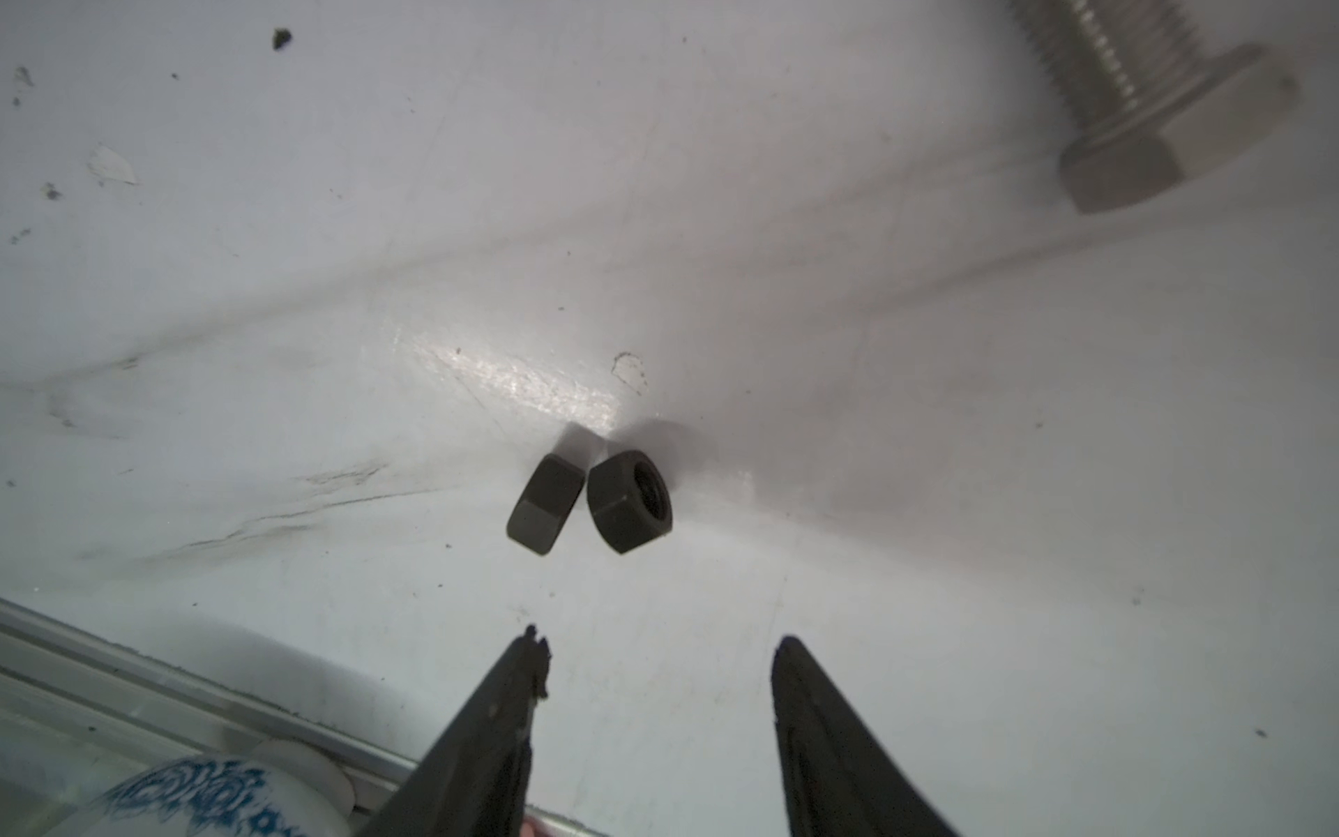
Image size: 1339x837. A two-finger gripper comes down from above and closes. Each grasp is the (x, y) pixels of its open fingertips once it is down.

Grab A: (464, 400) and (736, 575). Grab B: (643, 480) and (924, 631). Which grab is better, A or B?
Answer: A

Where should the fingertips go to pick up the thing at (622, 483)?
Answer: [[570, 349], [633, 588]]

